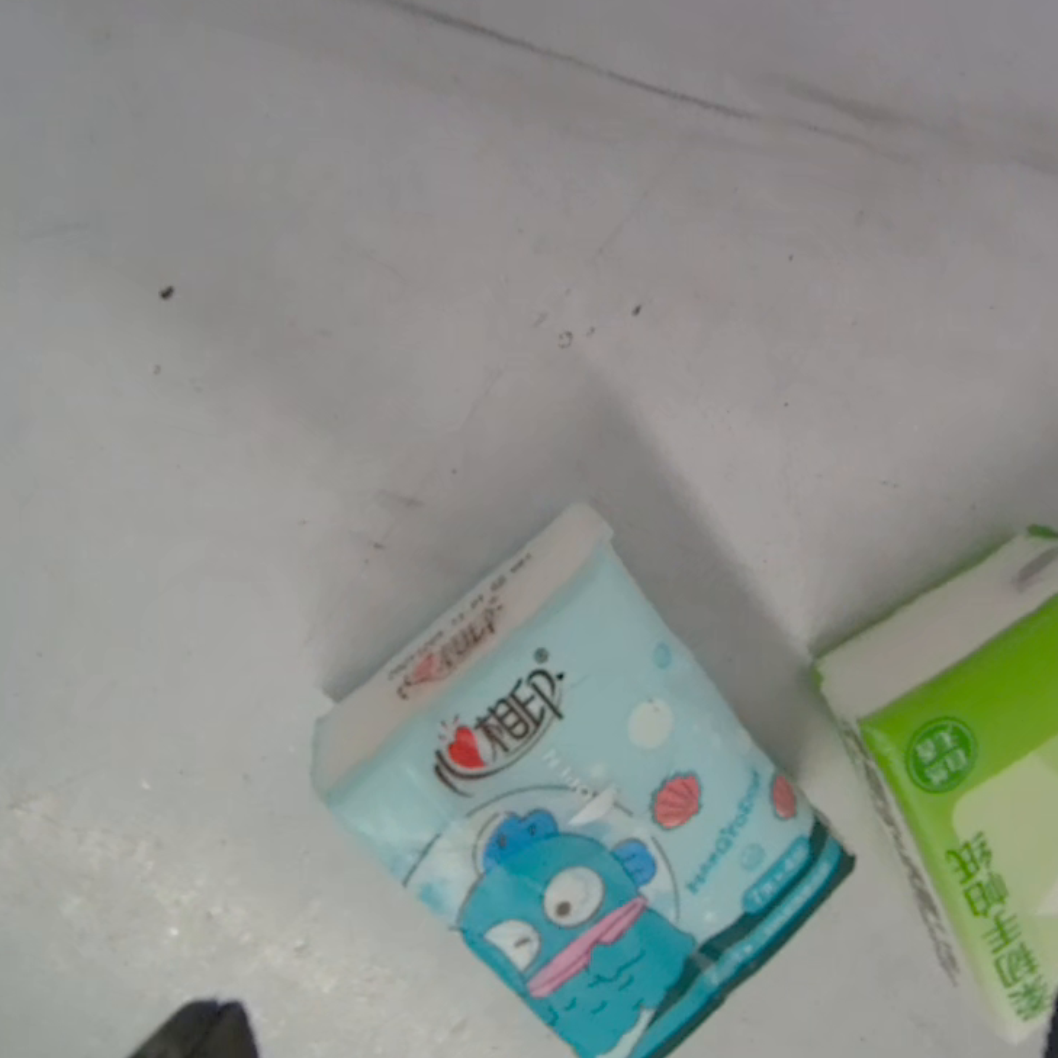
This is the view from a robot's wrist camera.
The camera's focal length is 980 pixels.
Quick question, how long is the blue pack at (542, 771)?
About 7.2 cm

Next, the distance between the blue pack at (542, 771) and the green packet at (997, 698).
About 7.5 cm

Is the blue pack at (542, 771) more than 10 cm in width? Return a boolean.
False

